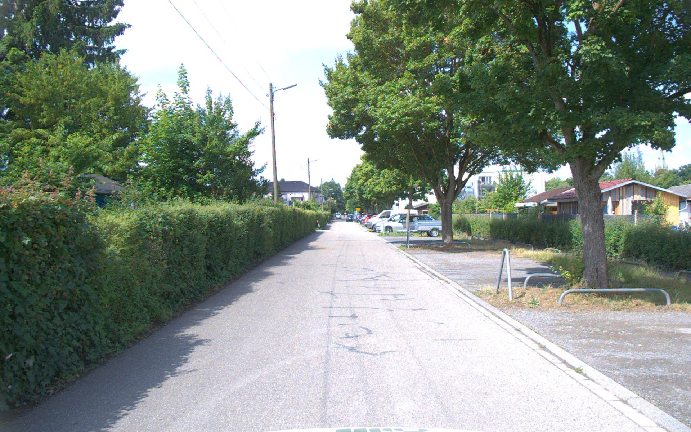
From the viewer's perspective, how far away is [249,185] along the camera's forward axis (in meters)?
23.0

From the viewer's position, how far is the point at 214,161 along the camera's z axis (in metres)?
21.7

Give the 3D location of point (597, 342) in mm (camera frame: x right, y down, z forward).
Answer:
(3099, 1479, 7113)

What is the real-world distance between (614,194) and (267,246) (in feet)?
58.8

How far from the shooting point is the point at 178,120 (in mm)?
21844

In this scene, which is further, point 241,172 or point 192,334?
point 241,172

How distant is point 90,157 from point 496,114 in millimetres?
10486

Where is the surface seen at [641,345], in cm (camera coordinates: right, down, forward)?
(357, 148, 698)

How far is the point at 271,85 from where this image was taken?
28803 mm

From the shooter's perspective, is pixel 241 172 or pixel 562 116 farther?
pixel 241 172

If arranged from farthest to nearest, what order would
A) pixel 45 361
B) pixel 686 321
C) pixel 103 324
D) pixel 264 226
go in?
pixel 264 226
pixel 686 321
pixel 103 324
pixel 45 361

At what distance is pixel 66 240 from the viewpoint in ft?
17.8

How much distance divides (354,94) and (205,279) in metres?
12.9

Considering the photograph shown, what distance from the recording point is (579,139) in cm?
1050

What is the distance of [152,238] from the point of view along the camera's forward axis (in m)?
8.50

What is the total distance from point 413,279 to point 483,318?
493 centimetres

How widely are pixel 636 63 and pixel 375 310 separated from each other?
18.7 ft

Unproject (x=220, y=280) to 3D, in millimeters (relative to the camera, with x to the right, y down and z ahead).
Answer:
(-2633, 1288, 12246)

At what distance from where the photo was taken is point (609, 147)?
32.6ft

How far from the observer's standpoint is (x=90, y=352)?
19.3 feet

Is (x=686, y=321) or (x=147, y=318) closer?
(x=147, y=318)

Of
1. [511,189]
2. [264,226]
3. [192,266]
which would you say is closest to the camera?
[192,266]

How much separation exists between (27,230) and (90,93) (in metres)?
19.9
